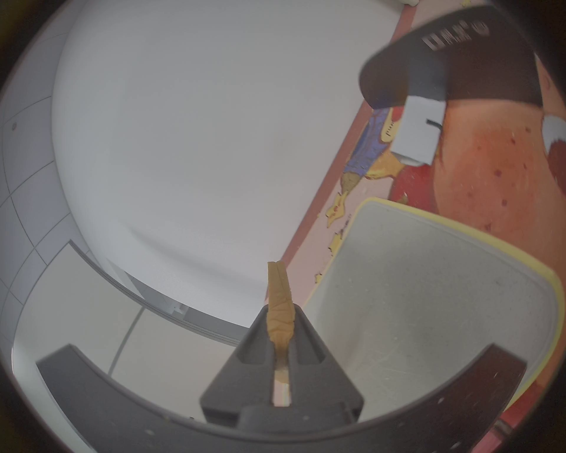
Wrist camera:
the spot at (264, 200) vs the bread near (279, 304) farther: The spot at (264, 200)
depth of the spot at (159, 198): 48.5 cm
the spot at (163, 124)/the spot at (170, 228) farther from lens: The spot at (170, 228)
the spot at (188, 242) depth (from camera): 60.3 cm
the spot at (211, 264) depth: 66.9 cm
the spot at (342, 284) camera distance: 14.7 cm
straight-line distance the spot at (342, 284) to the bread near (279, 304): 9.6 cm
